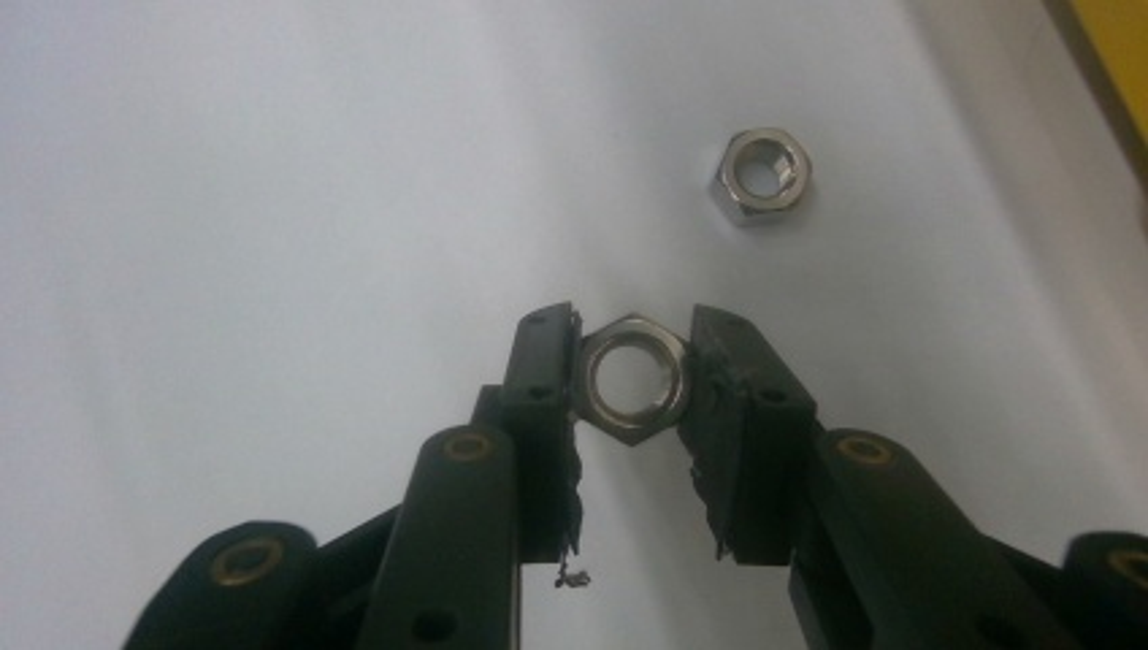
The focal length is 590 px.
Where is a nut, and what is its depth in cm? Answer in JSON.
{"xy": [762, 144], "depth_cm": 14.3}
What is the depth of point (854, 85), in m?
0.153
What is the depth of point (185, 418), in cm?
15.3
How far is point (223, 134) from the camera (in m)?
0.160
